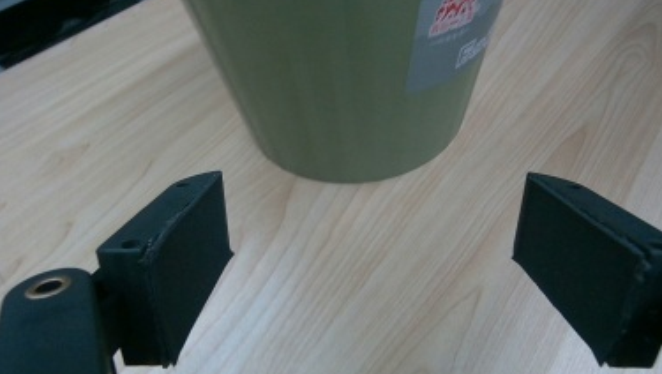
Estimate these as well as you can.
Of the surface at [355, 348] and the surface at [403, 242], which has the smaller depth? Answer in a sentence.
Comparing how far the surface at [355, 348] and the surface at [403, 242] are from the camera, the nearer is the surface at [355, 348].

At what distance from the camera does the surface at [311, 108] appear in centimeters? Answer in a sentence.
The depth of the surface at [311, 108] is 19.6 cm.

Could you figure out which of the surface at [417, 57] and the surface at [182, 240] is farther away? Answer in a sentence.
Depth comparison of the surface at [417, 57] and the surface at [182, 240]: the farther is the surface at [417, 57].

